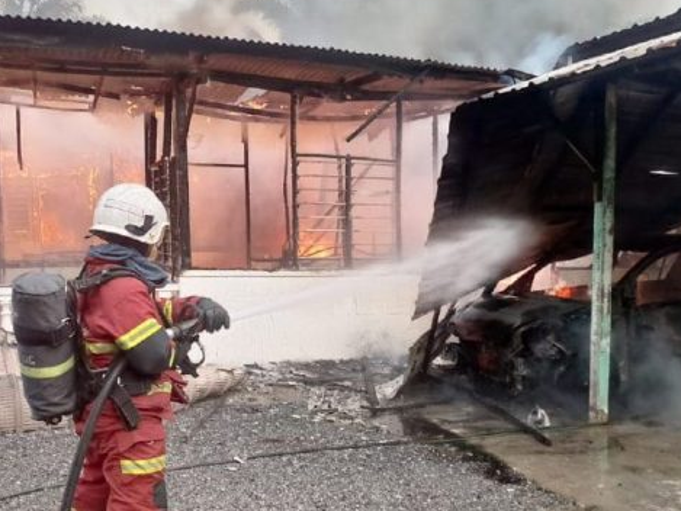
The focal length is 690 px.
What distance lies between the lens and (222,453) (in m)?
5.36

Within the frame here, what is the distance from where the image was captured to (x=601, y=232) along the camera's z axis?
5973 millimetres

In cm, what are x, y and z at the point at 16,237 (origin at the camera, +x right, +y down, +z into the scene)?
(-755, -41, 1639)

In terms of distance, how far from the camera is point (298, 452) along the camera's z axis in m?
5.32

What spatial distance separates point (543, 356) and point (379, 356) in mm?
3878

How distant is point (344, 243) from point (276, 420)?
443 centimetres

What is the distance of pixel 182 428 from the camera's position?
6.16 metres

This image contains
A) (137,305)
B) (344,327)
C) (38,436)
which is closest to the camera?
(137,305)

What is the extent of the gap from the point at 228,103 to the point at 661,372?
8.36m

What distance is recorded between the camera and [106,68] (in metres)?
9.36

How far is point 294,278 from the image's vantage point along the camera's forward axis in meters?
9.83

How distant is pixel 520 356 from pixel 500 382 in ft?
1.61

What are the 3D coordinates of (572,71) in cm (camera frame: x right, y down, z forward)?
(181, -143, 538)

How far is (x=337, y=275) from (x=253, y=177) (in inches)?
240

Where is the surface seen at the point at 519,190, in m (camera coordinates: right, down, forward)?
(1.79, -0.64, 6.87)

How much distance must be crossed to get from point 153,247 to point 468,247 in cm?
455

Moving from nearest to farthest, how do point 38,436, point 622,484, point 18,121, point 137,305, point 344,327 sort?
1. point 137,305
2. point 622,484
3. point 38,436
4. point 344,327
5. point 18,121

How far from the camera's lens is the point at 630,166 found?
697 centimetres

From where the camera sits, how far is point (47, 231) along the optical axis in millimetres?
16702

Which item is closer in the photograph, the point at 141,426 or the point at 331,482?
the point at 141,426

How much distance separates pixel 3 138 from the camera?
52.1 feet

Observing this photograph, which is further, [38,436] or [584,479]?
[38,436]

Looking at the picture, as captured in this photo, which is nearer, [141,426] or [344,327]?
[141,426]
